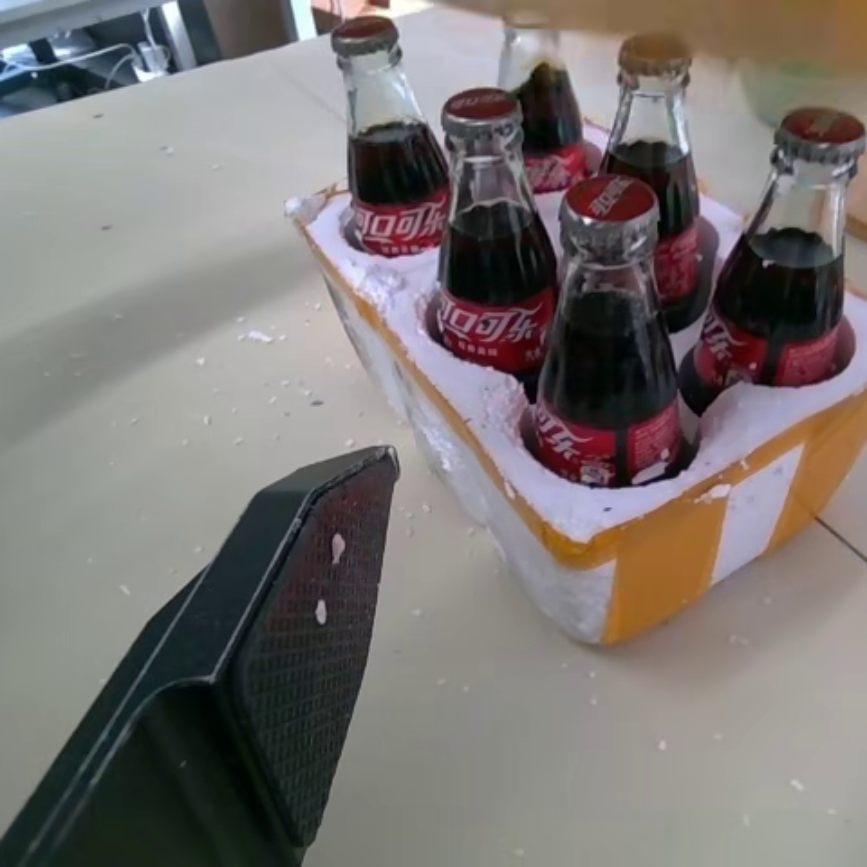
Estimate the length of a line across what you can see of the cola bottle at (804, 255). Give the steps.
Actual size ≈ 9.0 cm
Opposite edges: (753, 381), (859, 122)
Apparent size = sqrt((859 - 753)^2 + (381 - 122)^2) = 280 px
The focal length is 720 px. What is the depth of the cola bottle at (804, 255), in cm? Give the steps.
Depth = focal length * actual size / apparent size = 720 * 9.0 / 280 = 23.1 cm
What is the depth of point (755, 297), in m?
0.248
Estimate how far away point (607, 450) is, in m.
0.232
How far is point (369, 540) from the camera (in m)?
0.091
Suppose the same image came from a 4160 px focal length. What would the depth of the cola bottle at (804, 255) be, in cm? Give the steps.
Depth = focal length * actual size / apparent size = 4160 * 9.0 / 280 = 133.7 cm
